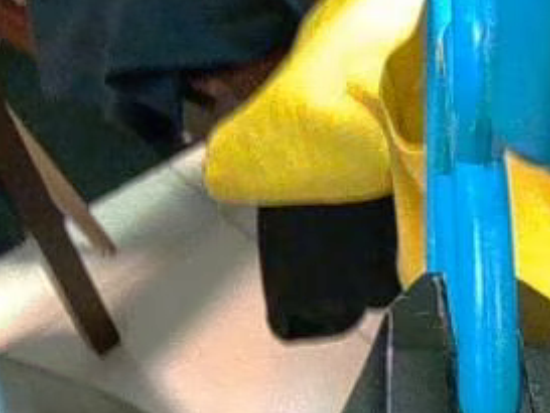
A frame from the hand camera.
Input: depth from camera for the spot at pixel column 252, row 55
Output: approximately 20.4 in
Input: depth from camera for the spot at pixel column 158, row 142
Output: approximately 20.8 in
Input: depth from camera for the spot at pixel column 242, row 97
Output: approximately 20.4 in
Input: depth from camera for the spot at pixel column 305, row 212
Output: approximately 16.6 in
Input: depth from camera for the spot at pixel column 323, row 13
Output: approximately 18.1 in
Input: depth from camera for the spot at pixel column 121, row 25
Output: approximately 19.6 in
